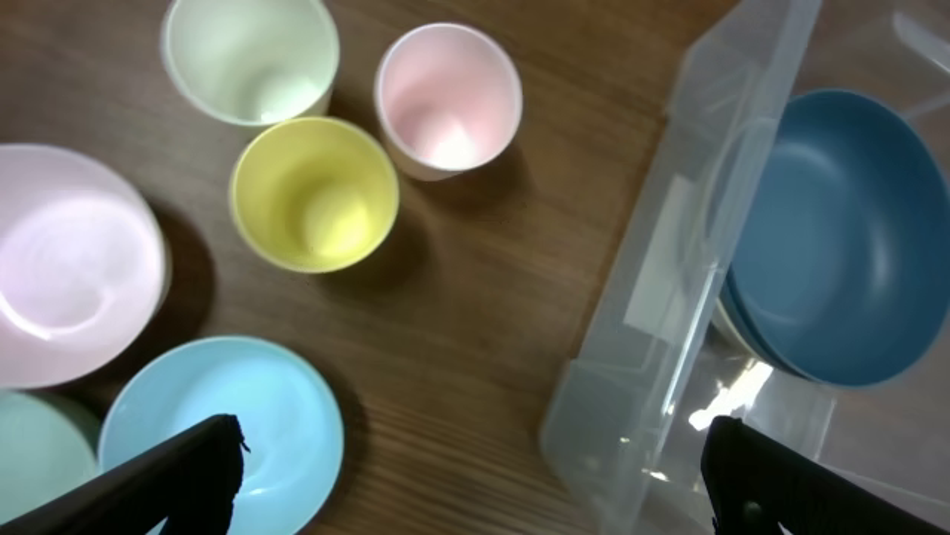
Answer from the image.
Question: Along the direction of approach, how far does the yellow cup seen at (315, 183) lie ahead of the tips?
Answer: About 22.8cm along the axis.

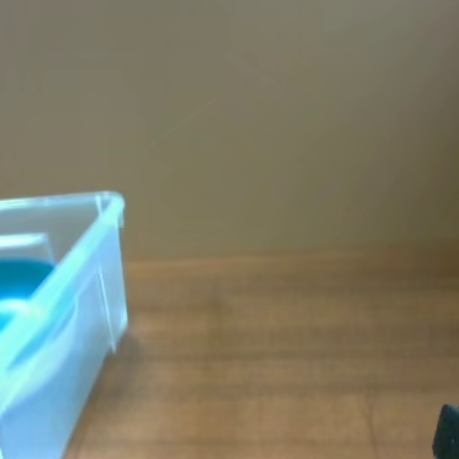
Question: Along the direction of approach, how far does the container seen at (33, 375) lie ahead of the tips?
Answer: About 15.0cm along the axis.

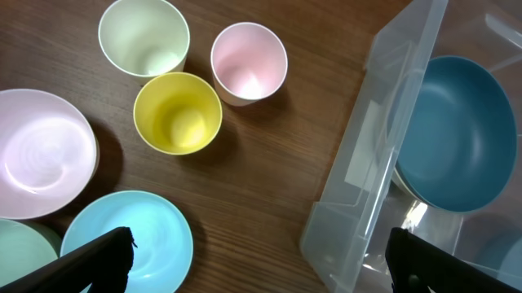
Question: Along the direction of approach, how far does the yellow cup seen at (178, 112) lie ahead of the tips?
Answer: About 23.0cm along the axis.

